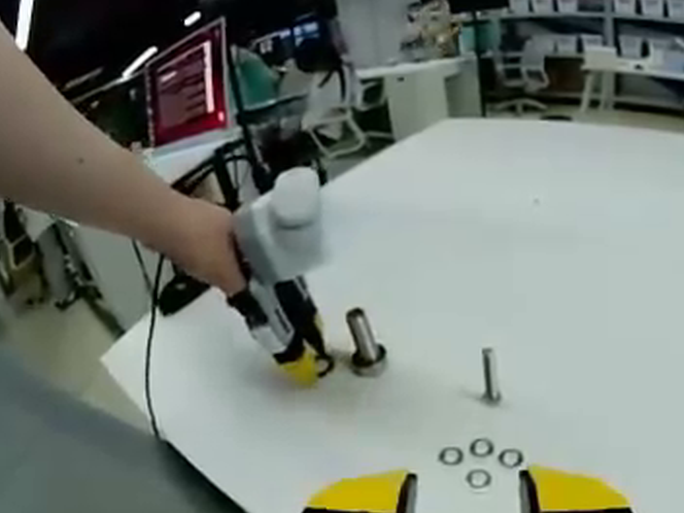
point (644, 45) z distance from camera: 350.4 cm
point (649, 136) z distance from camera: 81.2 cm
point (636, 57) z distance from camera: 363.3 cm
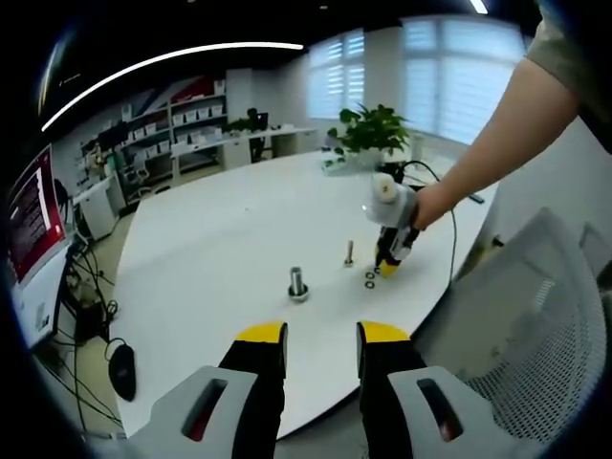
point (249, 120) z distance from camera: 292.3 cm
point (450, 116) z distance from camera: 178.0 cm
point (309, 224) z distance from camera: 56.8 cm
